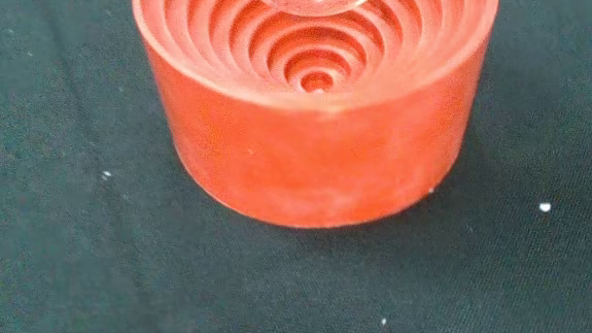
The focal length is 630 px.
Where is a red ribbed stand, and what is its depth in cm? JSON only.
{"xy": [319, 100], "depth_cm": 13.7}
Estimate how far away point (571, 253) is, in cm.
16.8
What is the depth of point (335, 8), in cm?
16.0
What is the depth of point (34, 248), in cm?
16.6
